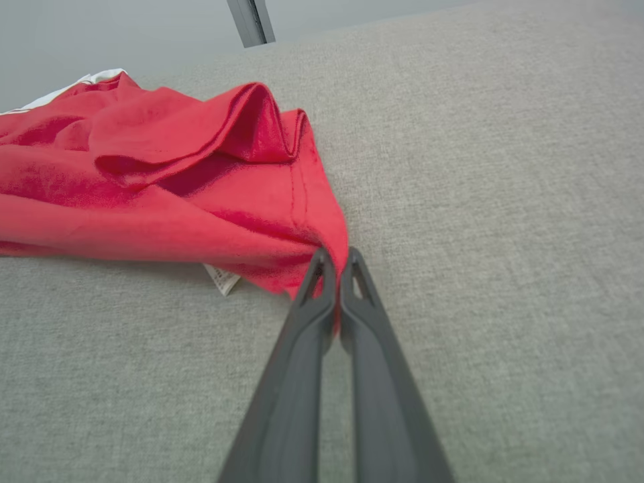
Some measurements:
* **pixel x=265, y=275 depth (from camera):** 13.5 centimetres
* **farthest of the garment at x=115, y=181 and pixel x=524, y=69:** Pixel x=524, y=69
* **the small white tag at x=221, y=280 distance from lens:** 14.7 centimetres
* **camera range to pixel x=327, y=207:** 13.9 centimetres
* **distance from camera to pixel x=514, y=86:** 19.6 centimetres
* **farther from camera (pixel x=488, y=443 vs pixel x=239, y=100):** Pixel x=239, y=100
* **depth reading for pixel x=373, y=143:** 18.3 centimetres
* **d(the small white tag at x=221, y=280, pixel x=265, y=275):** 2.5 centimetres
